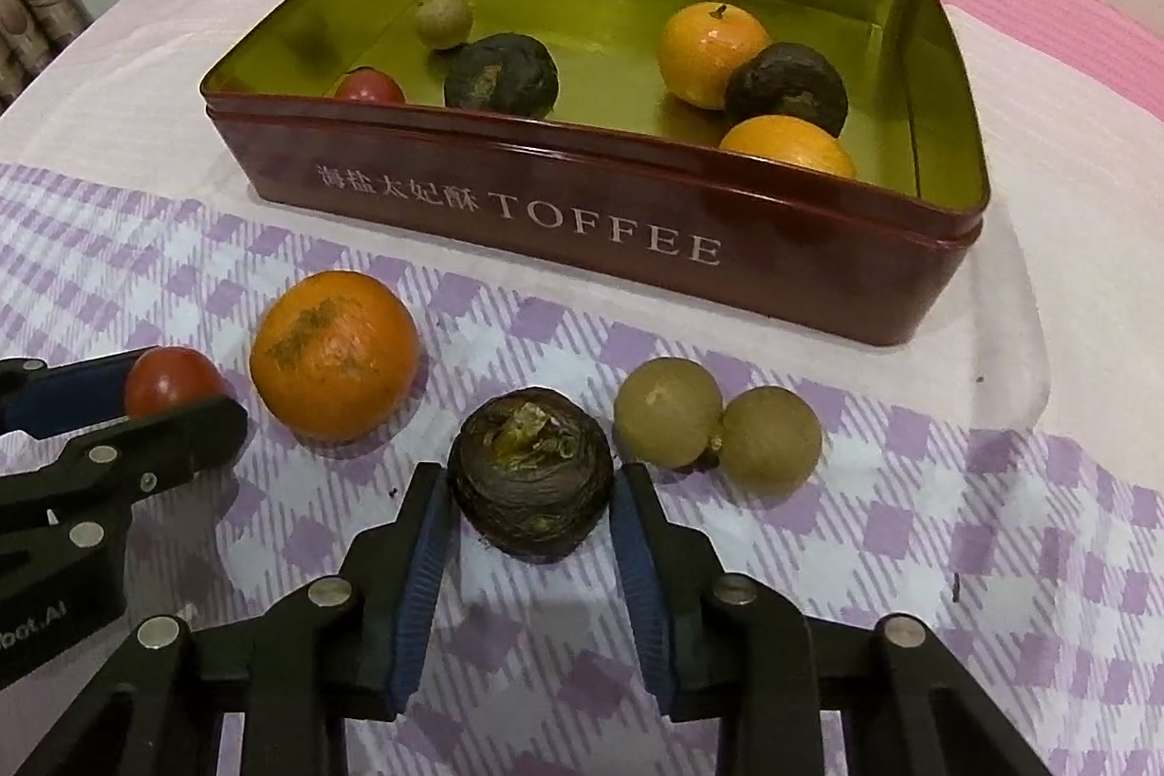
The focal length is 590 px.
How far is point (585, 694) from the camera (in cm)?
10.6
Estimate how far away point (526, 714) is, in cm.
10.5
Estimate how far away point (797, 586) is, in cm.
11.0
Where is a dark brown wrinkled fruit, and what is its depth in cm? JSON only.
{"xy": [532, 485], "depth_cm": 11.0}
